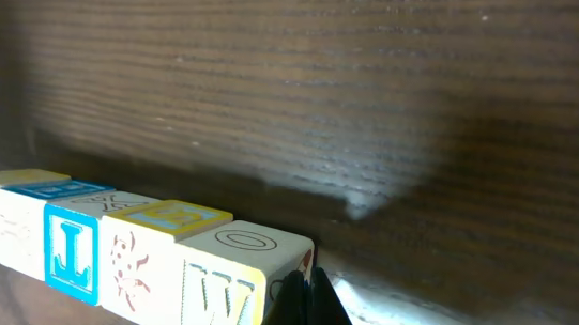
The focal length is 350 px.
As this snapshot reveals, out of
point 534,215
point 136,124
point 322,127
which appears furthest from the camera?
point 136,124

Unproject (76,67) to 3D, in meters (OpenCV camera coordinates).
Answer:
(-0.094, -0.042, 0.155)

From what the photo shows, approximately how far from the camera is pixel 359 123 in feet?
0.338

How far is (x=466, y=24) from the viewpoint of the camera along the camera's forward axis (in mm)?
89

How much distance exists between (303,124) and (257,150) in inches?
0.74

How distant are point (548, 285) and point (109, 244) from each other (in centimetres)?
12.1

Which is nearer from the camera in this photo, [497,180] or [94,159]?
[497,180]

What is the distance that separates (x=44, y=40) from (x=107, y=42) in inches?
1.67

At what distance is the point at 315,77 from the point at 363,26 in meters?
0.020

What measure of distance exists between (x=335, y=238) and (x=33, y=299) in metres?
0.173

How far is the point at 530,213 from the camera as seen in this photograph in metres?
0.085

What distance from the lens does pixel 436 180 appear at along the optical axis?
0.095m

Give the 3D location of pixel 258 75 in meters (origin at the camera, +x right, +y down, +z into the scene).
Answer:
(-0.010, -0.029, 0.117)

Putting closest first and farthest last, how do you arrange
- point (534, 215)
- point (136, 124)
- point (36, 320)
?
1. point (534, 215)
2. point (136, 124)
3. point (36, 320)

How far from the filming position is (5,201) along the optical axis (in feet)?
0.418

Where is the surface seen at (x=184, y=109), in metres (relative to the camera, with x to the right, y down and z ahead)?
(-0.039, -0.020, 0.131)

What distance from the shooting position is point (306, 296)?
8.7cm

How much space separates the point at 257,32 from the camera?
0.380 ft

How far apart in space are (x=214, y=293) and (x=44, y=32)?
15.2cm

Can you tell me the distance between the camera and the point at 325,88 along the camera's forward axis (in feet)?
0.350

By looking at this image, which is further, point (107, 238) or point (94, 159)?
point (94, 159)

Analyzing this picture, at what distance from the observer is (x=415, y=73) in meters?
0.095

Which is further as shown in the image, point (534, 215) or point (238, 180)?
point (238, 180)
